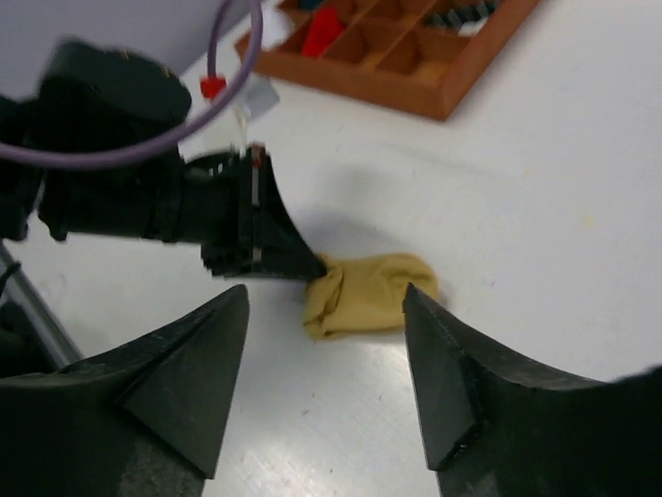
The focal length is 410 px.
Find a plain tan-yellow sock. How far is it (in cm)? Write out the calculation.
Location: (359, 295)
Endpoints: (306, 297), (438, 295)
Apparent size = √((438 - 306)² + (297 - 295)²) = 132 px
Physical size ≈ 11.1 cm
Depth = focal length · physical size / apparent size = 410 · 11.1 / 132 = 34.5 cm
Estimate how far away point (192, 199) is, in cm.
27.9
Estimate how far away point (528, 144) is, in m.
0.396
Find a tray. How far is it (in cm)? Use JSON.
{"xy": [389, 61], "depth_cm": 47.6}
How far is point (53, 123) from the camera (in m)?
0.204
